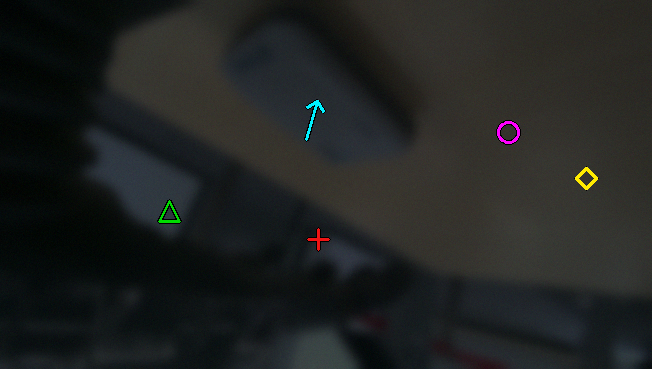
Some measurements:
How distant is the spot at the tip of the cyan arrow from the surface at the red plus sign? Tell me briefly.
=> It comes to 342.6 cm.
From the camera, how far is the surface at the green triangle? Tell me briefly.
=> It's about 269.3 cm away.
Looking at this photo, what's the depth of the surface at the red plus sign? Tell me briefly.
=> 358.1 cm.
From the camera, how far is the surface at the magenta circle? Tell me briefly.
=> The camera is 23.1 cm from the surface at the magenta circle.
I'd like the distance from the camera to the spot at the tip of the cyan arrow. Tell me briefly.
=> It's 21.6 cm away.
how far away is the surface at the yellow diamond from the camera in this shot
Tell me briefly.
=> The camera is 25.1 cm from the surface at the yellow diamond.
